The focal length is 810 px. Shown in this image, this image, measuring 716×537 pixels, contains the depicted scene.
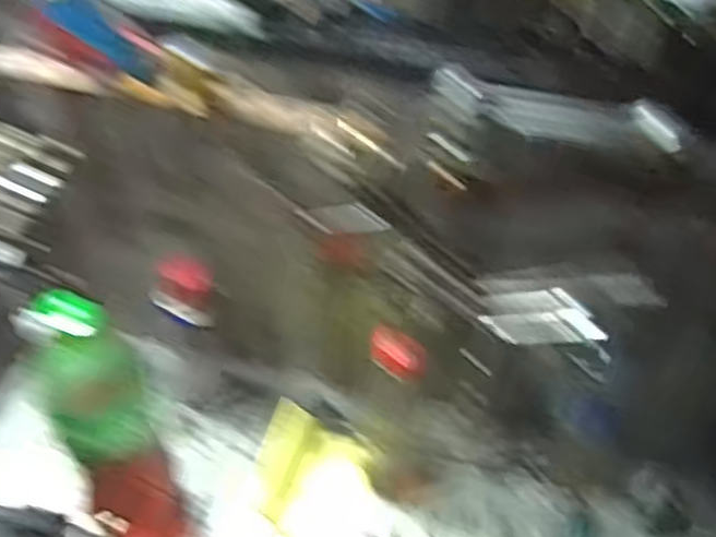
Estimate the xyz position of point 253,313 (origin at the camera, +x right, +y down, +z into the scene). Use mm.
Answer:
(-105, 46, 823)

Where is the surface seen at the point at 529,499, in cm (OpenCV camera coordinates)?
(16.3, 21.9, 76.4)

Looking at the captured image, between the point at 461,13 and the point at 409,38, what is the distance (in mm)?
43

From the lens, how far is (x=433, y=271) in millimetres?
613

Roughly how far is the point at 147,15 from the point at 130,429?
303 mm

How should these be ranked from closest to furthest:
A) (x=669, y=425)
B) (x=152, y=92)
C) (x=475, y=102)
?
1. (x=475, y=102)
2. (x=152, y=92)
3. (x=669, y=425)

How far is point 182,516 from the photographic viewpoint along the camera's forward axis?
0.728m

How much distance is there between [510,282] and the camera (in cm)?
63.1

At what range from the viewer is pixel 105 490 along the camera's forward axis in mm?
724

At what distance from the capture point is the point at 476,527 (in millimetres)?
747

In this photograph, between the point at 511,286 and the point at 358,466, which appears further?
the point at 358,466

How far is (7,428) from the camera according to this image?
2.622 ft

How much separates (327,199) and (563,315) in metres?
0.207

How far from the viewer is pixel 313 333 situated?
2.748ft

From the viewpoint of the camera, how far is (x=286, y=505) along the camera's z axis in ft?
2.418

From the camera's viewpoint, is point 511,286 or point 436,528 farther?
point 436,528

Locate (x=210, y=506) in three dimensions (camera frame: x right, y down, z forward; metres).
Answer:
(-0.133, 0.215, 0.734)

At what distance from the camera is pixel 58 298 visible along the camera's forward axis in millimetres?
548

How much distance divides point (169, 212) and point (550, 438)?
42.8 cm

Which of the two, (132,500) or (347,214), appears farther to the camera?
(132,500)

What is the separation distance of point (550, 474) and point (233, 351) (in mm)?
341

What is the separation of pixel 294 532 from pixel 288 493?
0.034 metres

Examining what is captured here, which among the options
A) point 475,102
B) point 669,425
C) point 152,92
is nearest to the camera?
point 475,102
